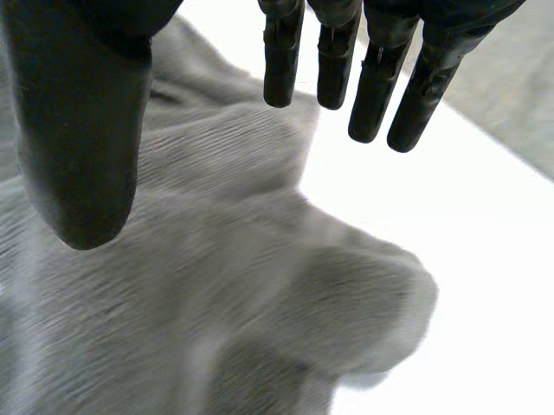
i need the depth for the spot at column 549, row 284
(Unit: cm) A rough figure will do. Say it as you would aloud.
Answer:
thirty-four centimetres
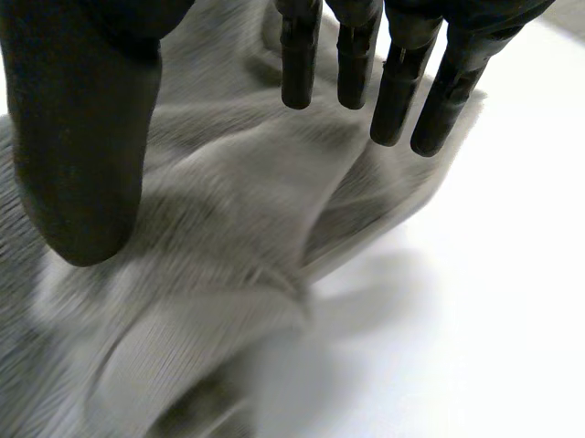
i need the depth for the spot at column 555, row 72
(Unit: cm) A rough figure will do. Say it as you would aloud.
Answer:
fifty-one centimetres
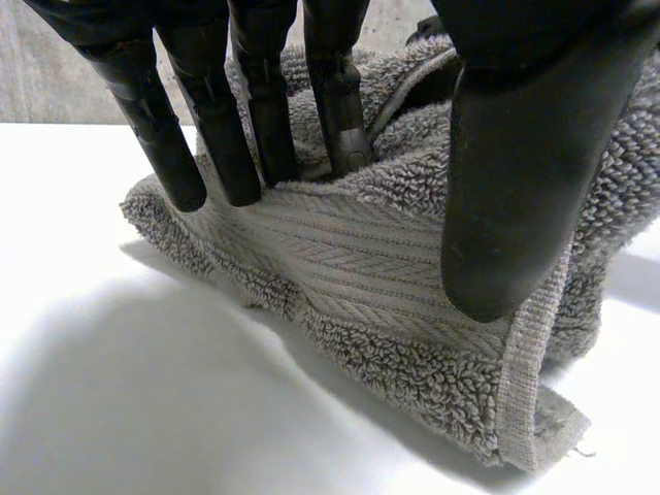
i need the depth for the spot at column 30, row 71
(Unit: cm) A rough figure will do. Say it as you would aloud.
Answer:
fifty-six centimetres
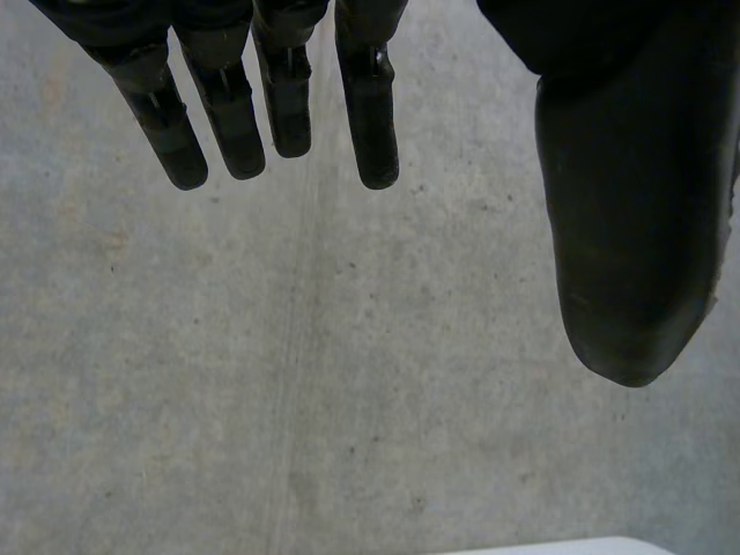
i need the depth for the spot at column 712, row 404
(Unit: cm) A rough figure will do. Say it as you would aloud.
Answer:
ninety-six centimetres
